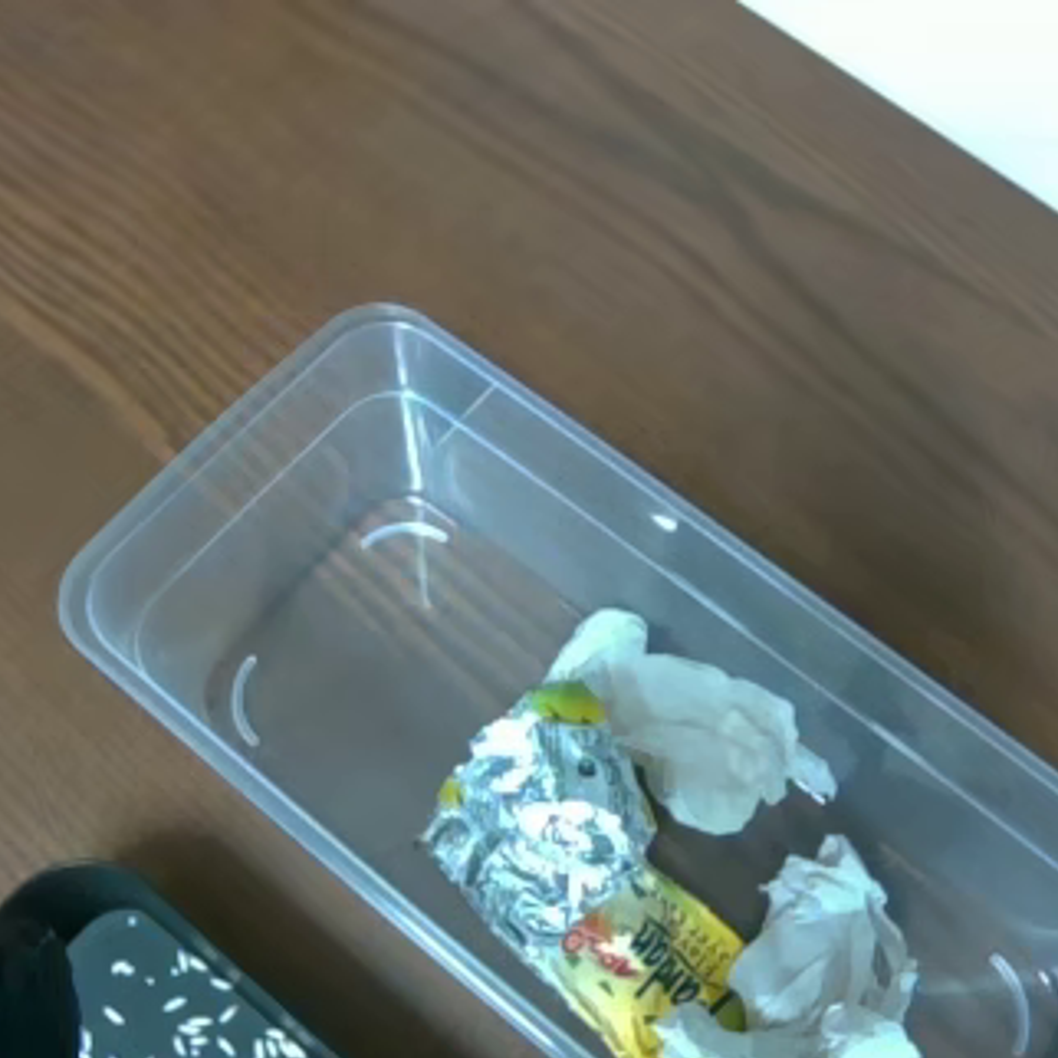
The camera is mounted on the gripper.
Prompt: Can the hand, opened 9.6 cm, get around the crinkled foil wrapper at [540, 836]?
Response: yes

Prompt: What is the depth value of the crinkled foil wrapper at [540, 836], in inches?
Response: approximately 12.4 in

